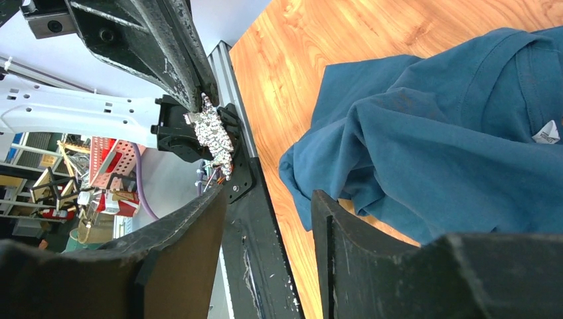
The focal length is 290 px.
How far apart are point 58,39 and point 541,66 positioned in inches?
30.32

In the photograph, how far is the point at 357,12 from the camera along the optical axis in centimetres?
41.3

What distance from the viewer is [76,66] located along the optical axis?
639mm

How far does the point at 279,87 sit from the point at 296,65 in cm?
4.7

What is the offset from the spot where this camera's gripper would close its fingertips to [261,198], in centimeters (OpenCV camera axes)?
(-2.1, 4.5, 29.7)

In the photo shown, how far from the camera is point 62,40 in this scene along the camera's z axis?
0.585 m

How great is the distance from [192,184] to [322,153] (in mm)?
409

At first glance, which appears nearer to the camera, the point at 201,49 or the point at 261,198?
the point at 201,49

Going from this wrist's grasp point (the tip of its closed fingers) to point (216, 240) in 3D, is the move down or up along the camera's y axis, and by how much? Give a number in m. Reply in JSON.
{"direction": "down", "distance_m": 0.018}

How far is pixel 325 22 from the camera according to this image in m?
0.453

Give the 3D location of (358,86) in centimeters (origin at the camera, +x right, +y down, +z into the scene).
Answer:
(10.0, -8.9, 35.5)

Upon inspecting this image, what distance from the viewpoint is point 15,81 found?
1.178 ft

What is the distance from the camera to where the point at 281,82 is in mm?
491

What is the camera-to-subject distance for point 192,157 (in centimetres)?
45.4

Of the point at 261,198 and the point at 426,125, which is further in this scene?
the point at 261,198

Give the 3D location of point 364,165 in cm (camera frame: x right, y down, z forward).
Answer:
(8.0, 0.7, 26.8)

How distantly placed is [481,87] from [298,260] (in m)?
0.275

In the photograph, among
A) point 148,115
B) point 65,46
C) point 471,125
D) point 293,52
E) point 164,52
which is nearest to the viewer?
point 164,52

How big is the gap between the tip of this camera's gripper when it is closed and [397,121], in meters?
0.113

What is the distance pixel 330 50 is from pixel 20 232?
4771 millimetres

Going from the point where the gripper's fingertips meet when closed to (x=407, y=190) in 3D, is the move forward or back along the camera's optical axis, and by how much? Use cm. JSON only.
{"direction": "forward", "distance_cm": 5.0}

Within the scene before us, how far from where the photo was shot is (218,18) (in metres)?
0.638

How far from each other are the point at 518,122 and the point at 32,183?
4929 millimetres

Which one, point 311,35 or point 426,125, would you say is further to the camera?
point 311,35

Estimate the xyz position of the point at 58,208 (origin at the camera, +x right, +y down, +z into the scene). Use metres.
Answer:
(-2.855, 0.653, 3.649)

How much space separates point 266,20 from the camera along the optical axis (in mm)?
575

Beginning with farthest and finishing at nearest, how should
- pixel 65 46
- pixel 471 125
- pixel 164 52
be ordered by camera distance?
1. pixel 65 46
2. pixel 471 125
3. pixel 164 52
